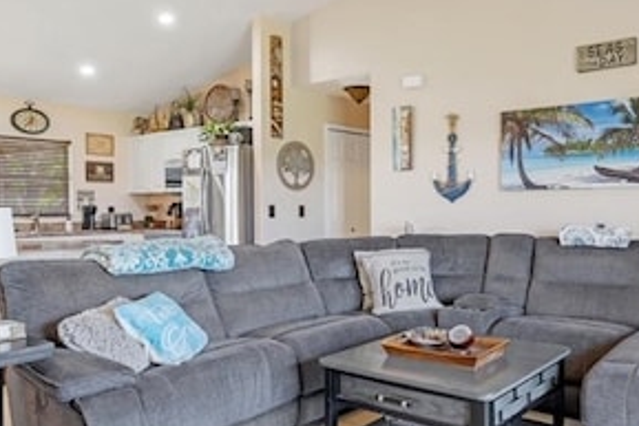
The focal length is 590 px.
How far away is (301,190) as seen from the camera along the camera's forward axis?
618cm

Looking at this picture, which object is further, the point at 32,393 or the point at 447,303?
the point at 447,303

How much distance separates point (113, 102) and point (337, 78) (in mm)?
3080

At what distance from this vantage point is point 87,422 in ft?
7.49

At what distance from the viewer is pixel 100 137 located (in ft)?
24.8

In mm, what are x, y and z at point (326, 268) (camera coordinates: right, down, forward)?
(78, 368, 3986)

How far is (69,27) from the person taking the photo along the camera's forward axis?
5703 mm

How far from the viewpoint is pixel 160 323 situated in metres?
2.78

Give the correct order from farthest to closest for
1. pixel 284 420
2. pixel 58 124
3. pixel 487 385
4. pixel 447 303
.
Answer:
pixel 58 124
pixel 447 303
pixel 284 420
pixel 487 385

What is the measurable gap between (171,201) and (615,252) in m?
5.52

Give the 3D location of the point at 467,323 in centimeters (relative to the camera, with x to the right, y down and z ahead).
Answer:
(89, 65, 337)

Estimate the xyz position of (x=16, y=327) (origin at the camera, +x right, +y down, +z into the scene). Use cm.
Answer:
(-112, 44, 248)

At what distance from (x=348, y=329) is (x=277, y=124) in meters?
3.08

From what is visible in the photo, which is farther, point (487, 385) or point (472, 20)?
point (472, 20)

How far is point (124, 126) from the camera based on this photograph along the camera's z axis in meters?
7.73

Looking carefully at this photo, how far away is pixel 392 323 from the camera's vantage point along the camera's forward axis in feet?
11.8

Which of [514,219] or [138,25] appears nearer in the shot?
[514,219]

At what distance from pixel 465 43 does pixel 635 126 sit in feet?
5.01

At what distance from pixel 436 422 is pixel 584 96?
2682 millimetres

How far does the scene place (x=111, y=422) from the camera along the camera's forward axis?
2.31 m

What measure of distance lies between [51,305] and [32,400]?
418mm

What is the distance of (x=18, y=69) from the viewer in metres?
6.29

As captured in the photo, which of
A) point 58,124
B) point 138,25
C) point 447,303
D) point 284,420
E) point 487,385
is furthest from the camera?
point 58,124
